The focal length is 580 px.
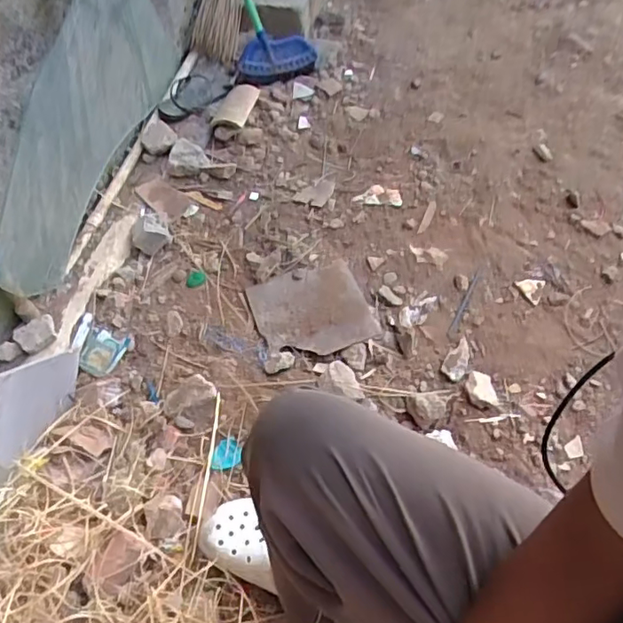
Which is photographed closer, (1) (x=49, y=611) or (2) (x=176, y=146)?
(1) (x=49, y=611)

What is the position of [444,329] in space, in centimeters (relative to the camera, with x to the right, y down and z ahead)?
(25.5, 3.5, 111.3)

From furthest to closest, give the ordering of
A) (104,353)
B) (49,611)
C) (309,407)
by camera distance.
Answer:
(104,353) → (49,611) → (309,407)

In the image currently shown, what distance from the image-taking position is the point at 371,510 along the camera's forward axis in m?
0.450

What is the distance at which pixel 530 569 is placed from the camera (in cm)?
40.8

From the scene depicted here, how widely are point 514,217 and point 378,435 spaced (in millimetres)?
947

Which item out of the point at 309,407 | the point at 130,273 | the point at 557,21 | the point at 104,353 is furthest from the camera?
the point at 557,21

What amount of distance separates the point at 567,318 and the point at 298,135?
786 millimetres

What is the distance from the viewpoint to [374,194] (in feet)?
4.389

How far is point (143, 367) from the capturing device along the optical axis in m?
1.067

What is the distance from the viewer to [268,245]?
1224mm

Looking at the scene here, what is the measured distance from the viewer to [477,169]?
140.3cm

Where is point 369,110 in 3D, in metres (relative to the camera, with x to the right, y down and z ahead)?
(0.154, -0.534, 1.537)

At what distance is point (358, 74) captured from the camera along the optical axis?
66.90 inches

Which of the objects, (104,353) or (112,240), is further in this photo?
(112,240)

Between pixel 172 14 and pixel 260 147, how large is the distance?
1.755 ft

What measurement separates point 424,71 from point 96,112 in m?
0.978

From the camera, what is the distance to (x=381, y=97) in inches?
62.35

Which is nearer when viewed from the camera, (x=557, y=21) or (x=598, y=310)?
(x=598, y=310)

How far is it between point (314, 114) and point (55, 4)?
0.653 m

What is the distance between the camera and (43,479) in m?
0.873

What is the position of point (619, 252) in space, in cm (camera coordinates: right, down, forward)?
(63.1, -12.1, 118.8)

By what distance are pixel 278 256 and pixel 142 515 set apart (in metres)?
0.549
